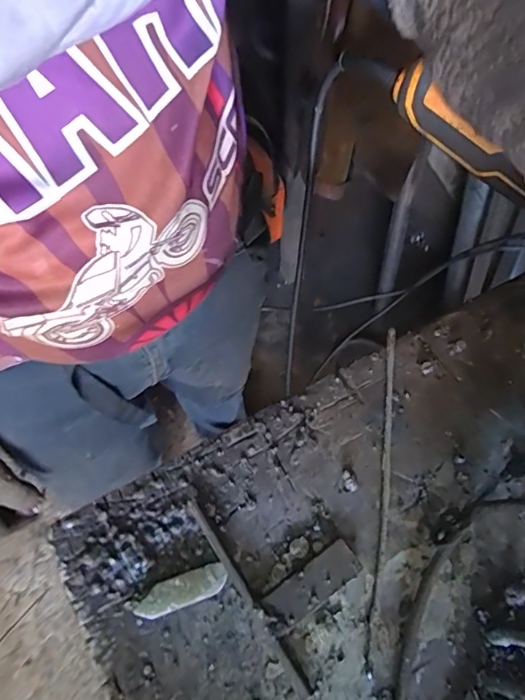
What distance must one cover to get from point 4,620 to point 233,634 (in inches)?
40.57

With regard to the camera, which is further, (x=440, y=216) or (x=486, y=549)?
(x=440, y=216)

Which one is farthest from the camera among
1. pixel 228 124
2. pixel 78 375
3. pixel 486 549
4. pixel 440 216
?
pixel 440 216

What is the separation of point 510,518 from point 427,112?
234 millimetres

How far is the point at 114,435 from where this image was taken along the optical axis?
528 mm

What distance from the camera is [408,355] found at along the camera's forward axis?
0.256m

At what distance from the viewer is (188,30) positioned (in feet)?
0.720

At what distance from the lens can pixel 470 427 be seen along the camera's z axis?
0.242 metres

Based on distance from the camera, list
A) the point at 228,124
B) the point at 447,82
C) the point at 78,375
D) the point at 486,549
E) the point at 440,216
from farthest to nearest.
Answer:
1. the point at 440,216
2. the point at 78,375
3. the point at 228,124
4. the point at 486,549
5. the point at 447,82

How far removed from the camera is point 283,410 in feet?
0.787

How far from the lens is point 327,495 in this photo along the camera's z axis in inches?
8.82

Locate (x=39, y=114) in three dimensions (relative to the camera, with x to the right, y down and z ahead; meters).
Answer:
(-0.093, -0.098, 0.201)

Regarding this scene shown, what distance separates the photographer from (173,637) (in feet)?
0.647

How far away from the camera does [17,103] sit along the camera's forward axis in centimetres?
19.6

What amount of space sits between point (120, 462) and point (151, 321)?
313 millimetres

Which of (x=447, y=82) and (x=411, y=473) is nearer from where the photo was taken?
(x=447, y=82)

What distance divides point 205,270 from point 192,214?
0.051 meters

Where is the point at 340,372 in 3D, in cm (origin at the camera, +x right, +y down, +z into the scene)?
(4.0, 1.2, 25.1)

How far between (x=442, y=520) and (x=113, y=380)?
0.336 meters

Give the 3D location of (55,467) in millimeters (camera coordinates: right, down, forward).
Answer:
(-224, 127, 523)

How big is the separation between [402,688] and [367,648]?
0.018m

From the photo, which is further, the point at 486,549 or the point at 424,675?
the point at 486,549

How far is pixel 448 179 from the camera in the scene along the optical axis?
1242mm
